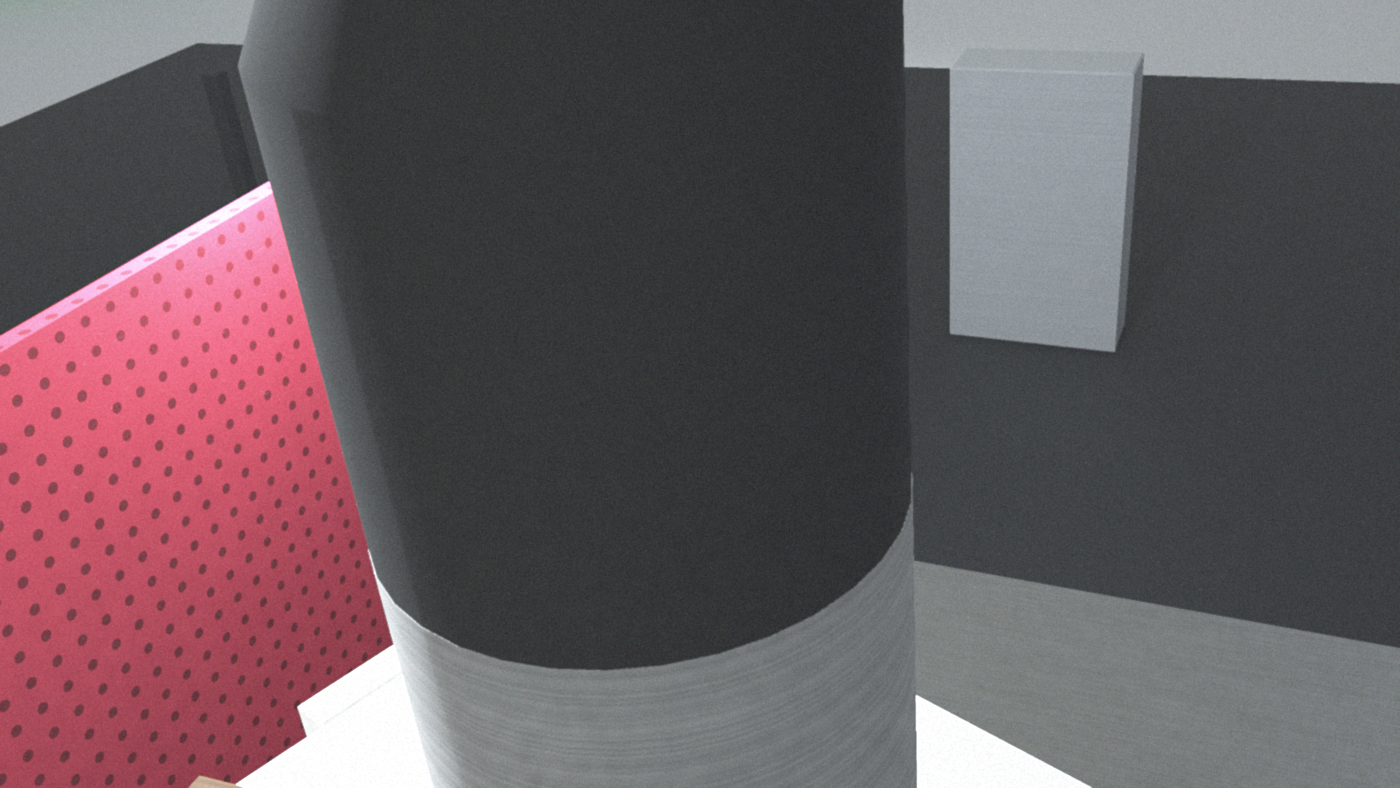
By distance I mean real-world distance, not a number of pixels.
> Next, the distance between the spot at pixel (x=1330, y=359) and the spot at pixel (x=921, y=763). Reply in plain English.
Somewhere around 282 centimetres.
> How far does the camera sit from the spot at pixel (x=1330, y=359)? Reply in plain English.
The camera is 287 centimetres from the spot at pixel (x=1330, y=359).
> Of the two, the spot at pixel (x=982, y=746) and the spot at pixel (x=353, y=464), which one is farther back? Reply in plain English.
I think the spot at pixel (x=982, y=746).
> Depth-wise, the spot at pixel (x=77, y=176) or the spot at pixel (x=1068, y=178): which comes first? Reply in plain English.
The spot at pixel (x=1068, y=178) sits closer.
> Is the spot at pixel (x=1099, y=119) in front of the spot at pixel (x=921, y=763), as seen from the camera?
No.
